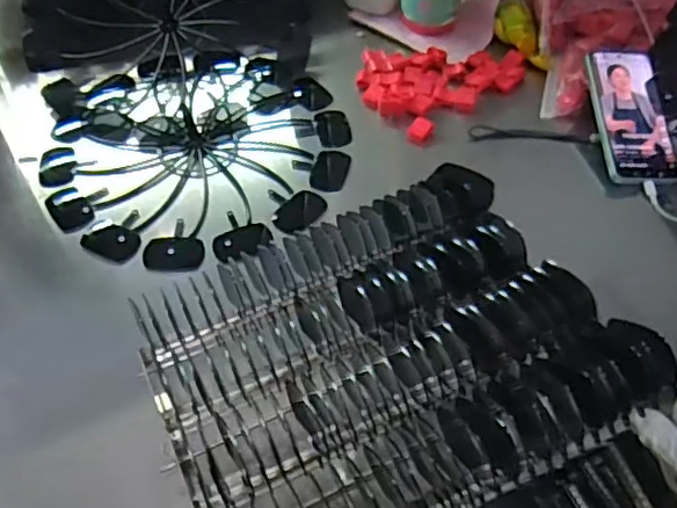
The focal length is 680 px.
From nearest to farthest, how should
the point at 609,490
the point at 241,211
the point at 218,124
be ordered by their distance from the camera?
the point at 241,211, the point at 218,124, the point at 609,490

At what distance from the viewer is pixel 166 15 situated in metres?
0.813

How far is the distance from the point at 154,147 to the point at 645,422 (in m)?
0.553

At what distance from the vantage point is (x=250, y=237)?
68.1cm

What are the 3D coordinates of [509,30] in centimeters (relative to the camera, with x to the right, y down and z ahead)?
(20.6, -26.9, 82.3)

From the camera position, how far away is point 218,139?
754 mm

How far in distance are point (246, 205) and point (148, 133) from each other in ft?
0.537

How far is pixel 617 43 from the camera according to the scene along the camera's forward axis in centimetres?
78.6

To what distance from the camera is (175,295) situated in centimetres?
65.9

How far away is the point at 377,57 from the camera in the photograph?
2.714 ft

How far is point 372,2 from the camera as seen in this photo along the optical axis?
88.0cm

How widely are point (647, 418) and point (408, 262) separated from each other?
0.696ft

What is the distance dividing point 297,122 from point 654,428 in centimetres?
49.1

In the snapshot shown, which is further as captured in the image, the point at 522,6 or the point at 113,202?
the point at 522,6

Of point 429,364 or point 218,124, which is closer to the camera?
point 429,364

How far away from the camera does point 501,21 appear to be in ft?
2.748

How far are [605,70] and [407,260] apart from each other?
0.359m

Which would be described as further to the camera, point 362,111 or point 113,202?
point 362,111

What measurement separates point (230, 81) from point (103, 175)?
7.77 inches

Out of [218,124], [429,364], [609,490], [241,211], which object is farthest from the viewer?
[609,490]

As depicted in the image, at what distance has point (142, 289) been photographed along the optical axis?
2.155ft

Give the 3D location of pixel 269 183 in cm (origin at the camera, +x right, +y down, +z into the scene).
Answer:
(-7.2, -7.3, 71.0)

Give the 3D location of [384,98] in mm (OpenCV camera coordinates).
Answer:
(51, -176, 771)
